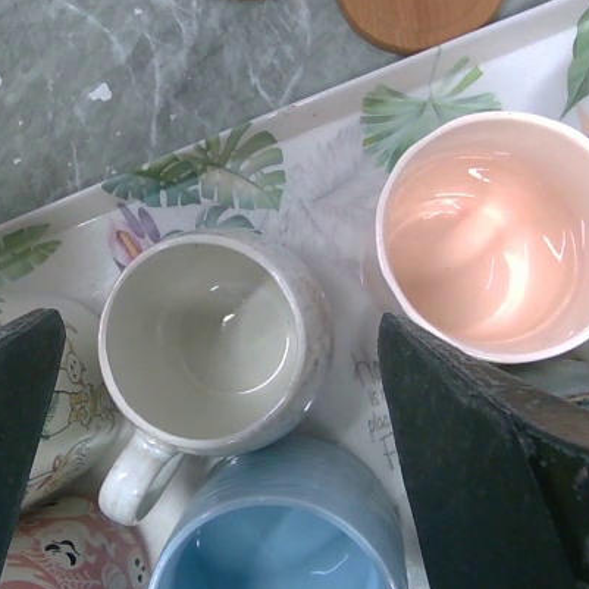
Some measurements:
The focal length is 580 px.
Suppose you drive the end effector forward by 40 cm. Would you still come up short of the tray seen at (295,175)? no
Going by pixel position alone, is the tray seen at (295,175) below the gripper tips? No.
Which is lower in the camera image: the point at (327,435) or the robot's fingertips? In the camera image, the point at (327,435) appears lower than the robot's fingertips.
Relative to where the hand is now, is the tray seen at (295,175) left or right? Should be right.
